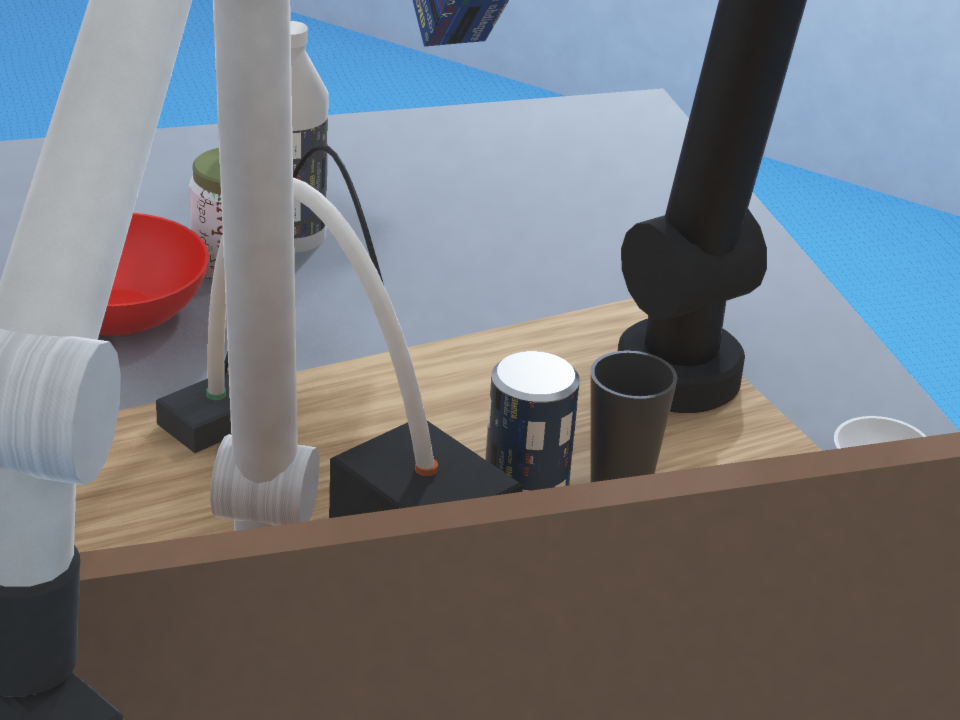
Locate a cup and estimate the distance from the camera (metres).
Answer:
(628, 413), 1.475 metres

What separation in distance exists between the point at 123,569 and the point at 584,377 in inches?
33.26

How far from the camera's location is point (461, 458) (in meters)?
1.415

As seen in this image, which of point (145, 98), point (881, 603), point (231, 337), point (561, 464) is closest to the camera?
point (145, 98)

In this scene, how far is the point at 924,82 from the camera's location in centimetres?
377.0

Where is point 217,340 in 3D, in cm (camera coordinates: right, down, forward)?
(-20.5, -1.5, 154.0)

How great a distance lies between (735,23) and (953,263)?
2.342m

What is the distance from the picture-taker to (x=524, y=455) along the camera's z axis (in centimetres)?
147.0

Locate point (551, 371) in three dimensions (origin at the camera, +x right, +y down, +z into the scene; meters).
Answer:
(0.053, 0.009, 1.471)

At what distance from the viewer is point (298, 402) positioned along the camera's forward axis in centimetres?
163.5

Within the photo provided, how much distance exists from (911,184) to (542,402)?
102.09 inches

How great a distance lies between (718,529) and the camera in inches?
38.53

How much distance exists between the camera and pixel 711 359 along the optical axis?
65.33 inches

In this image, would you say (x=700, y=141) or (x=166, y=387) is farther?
(x=166, y=387)

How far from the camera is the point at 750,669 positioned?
104.0 centimetres

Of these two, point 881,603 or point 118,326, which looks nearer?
point 881,603

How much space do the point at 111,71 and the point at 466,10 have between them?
3.348 ft

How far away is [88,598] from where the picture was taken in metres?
0.887
